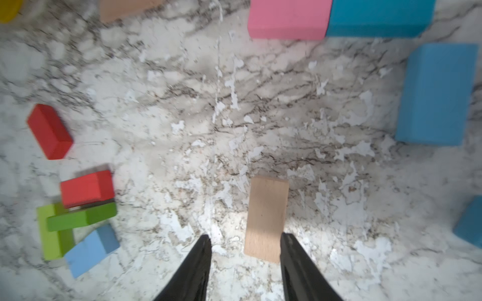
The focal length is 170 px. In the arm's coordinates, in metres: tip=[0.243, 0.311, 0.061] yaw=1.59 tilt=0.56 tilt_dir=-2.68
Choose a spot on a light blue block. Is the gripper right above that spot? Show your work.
Light blue block: at (359, 18)
Where the gripper would land: (251, 229)
Offset right in the image ≈ 0.073 m
Offset up in the image ≈ 0.136 m
Image right, in the arm's axes = (cos(yaw), sin(yaw)) = (cos(1.59), sin(1.59)) = (-0.019, 1.000)
Image up, in the arm's axes = (-sin(yaw), cos(yaw)) = (-1.000, -0.019)
Move = offset right * image right + offset up * image up = 0.073 * (-0.019, 1.000) + 0.136 * (-1.000, -0.019) = (-0.137, 0.070) m
Target = tip + move = (0.243, 0.311) + (-0.137, 0.070) = (0.106, 0.381) m
Length of the move = sqrt((-0.137)^2 + 0.070^2) = 0.154 m
Lined up (within 0.02 m)? 0.154 >= 0.02, so no
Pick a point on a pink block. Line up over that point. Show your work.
Pink block: at (280, 19)
Where the gripper would land: (251, 229)
Offset right in the image ≈ 0.020 m
Offset up in the image ≈ 0.145 m
Image right, in the arm's axes = (cos(yaw), sin(yaw)) = (cos(1.59), sin(1.59)) = (-0.019, 1.000)
Image up, in the arm's axes = (-sin(yaw), cos(yaw)) = (-1.000, -0.019)
Move = offset right * image right + offset up * image up = 0.020 * (-0.019, 1.000) + 0.145 * (-1.000, -0.019) = (-0.145, 0.017) m
Target = tip + move = (0.243, 0.311) + (-0.145, 0.017) = (0.098, 0.328) m
Length of the move = sqrt((-0.145)^2 + 0.017^2) = 0.146 m
Already lined up (within 0.02 m)? 0.146 >= 0.02, so no
